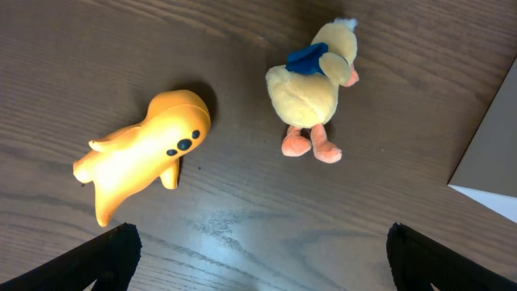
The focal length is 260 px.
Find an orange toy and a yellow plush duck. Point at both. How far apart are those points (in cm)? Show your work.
Orange toy: at (135, 156), depth ≈ 24.0 cm
Yellow plush duck: at (304, 81), depth ≈ 24.4 cm
Offset in the image plane ≈ 17.1 cm
Depth offset = 24.4 − 24.0 = 0.4 cm
Straight-line distance = √(offset in the image plane² + depth offset²) = √(17.1² + 0.4²) = 17.1 cm
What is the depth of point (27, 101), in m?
0.301
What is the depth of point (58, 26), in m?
0.301
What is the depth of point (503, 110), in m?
0.286
